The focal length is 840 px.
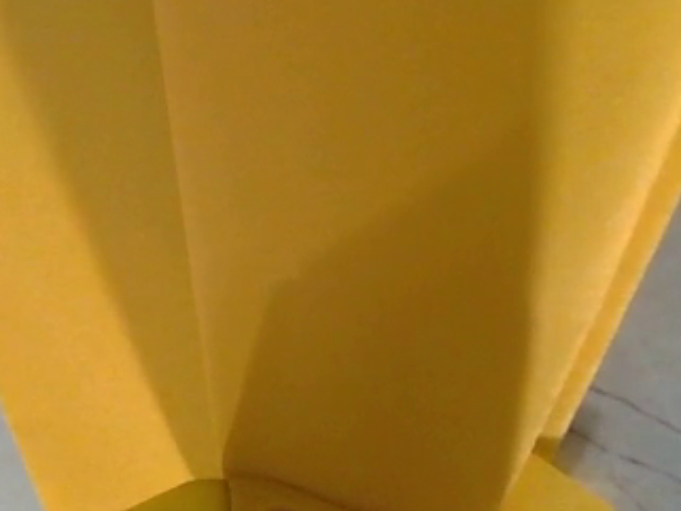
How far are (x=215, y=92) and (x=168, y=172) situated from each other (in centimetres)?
1.1

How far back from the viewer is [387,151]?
2.65 inches

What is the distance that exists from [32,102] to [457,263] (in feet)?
0.167

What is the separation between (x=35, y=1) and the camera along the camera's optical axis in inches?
3.28

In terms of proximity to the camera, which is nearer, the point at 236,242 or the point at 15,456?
the point at 236,242

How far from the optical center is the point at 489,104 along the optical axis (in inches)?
2.47

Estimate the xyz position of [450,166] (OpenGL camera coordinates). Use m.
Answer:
(0.008, 0.007, -0.065)

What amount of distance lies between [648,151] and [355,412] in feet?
0.109

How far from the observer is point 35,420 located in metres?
0.107

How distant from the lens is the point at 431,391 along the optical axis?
0.072 meters

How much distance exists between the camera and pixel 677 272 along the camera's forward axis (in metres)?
0.066

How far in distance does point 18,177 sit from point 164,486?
0.040m

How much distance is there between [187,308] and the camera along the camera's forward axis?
85mm

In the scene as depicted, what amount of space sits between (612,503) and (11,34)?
75mm

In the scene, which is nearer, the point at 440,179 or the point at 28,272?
the point at 440,179

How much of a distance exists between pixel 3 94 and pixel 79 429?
0.042m

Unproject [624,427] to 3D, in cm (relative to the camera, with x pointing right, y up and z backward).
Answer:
(2.2, -1.4, -7.1)

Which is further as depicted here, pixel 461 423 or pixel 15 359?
pixel 15 359

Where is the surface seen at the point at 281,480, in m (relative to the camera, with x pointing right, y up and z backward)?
(-0.006, -0.023, -0.085)

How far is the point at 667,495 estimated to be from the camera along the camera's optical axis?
71mm

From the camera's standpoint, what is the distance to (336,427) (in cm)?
7.8
